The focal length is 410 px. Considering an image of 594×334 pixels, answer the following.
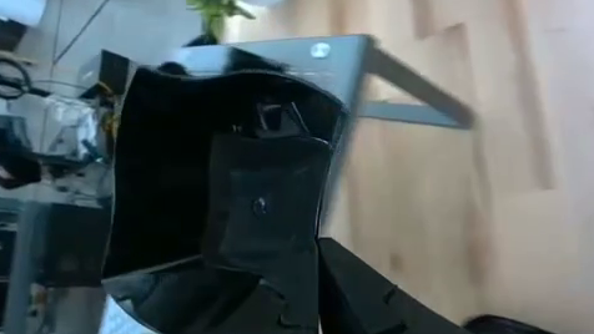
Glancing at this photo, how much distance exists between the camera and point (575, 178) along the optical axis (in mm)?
293

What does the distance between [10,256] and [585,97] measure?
307.7 centimetres

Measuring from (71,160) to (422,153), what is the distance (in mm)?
3437

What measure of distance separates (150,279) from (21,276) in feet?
9.700

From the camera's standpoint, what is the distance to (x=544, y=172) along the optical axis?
12.11 inches

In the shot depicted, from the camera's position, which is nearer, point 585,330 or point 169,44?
point 585,330

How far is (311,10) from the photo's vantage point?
51.9 centimetres

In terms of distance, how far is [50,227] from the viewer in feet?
7.929

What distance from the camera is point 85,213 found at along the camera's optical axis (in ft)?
8.394

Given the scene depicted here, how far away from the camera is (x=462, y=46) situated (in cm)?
37.2

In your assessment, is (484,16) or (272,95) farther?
(484,16)

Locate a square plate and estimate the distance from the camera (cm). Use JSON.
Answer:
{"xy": [263, 207], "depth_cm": 14.6}

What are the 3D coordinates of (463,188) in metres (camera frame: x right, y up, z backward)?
(0.142, -0.019, -0.347)

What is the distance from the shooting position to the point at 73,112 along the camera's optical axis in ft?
10.104

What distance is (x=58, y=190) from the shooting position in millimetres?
3220

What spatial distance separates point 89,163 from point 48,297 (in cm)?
104.4

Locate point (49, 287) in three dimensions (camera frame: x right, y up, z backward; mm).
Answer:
(-1567, -761, -2459)

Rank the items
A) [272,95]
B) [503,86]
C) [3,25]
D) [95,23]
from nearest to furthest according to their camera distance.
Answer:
[272,95] < [503,86] < [95,23] < [3,25]
